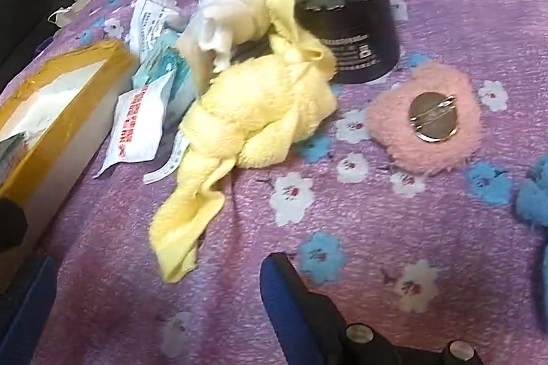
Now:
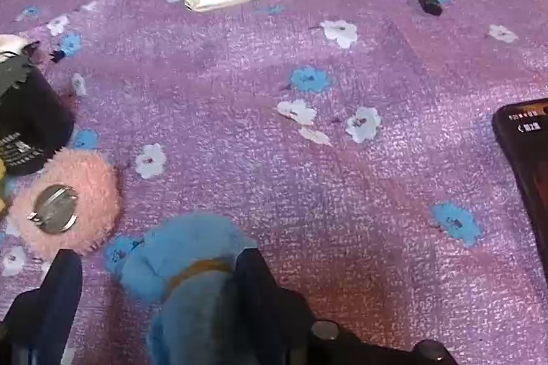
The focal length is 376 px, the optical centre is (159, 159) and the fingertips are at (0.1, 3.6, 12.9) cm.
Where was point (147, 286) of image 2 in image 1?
[542, 208]
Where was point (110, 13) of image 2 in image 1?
out of view
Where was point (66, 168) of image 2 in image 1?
[443, 79]
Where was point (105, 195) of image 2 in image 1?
[477, 115]
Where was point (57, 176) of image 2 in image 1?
[434, 84]
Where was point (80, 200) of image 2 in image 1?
[460, 113]
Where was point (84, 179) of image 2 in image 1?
[461, 94]
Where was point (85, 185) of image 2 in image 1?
[462, 100]
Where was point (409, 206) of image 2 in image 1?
out of view
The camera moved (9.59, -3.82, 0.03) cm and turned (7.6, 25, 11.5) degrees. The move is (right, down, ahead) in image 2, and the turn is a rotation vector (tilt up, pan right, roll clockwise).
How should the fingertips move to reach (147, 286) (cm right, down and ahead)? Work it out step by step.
Match in image 1: (542, 208)
Lens distortion: too large to triangulate
Estimated depth ≈ 12.8 cm
Right of the camera ≈ -0.4 cm
Down from the camera ≈ 4.5 cm
From the fingertips = (right, down, depth) − fingertips = (-0.4, 4.5, 12.8) − (0.1, 3.6, 12.9) = (-0.5, 0.9, -0.1) cm
Would closing now pinch that exact spot? yes
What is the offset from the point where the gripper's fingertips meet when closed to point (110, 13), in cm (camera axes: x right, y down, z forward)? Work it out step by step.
Match in image 1: out of view, so can't triangulate
Estimated depth ≈ 29.2 cm
Right of the camera ≈ -4.0 cm
Down from the camera ≈ -12.0 cm
From the fingertips = (right, down, depth) − fingertips = (-4.0, -12.0, 29.2) − (0.1, 3.6, 12.9) = (-4.1, -15.6, 16.3) cm
Would closing now pinch that exact spot? no
